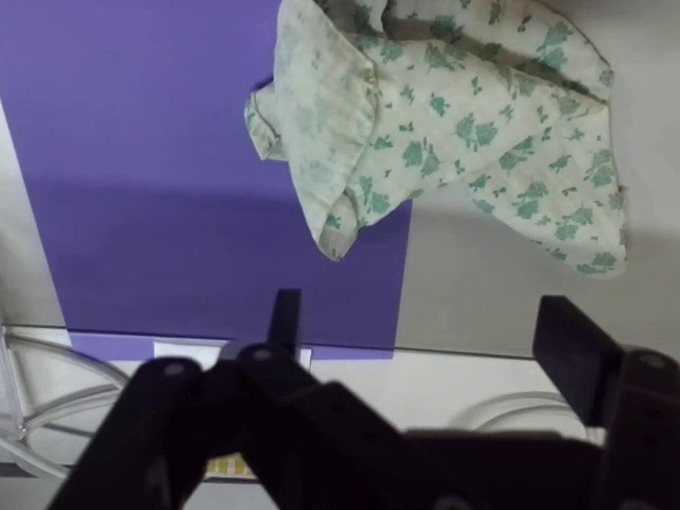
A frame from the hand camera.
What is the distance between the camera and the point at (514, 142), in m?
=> About 0.318m from the camera.
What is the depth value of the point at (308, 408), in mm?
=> 93mm.
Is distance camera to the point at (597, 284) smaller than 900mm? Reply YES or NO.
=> YES
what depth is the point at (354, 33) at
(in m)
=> Close to 0.283m.
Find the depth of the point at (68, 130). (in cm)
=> It's about 32.3cm away.
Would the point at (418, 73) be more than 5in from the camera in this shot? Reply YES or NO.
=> YES
